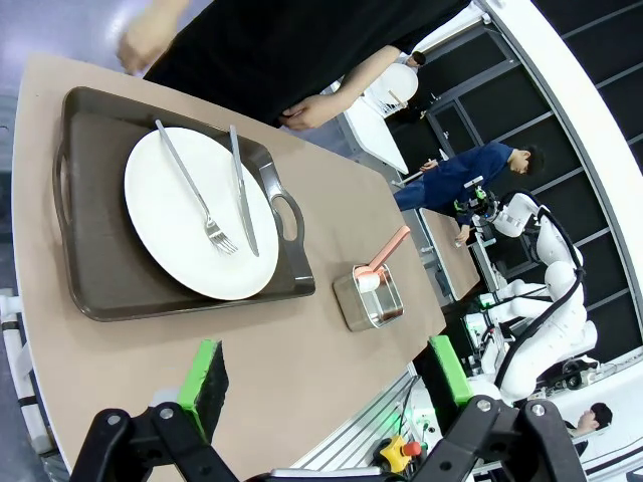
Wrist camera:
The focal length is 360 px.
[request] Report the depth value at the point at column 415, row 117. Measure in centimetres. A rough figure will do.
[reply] 458
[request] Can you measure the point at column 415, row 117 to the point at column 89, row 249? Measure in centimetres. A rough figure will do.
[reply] 484
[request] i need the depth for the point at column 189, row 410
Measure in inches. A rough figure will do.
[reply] 4
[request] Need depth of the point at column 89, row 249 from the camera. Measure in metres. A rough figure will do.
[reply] 0.32
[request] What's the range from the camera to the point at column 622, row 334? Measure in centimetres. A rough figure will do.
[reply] 319
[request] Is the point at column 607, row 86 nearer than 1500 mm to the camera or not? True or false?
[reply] False.
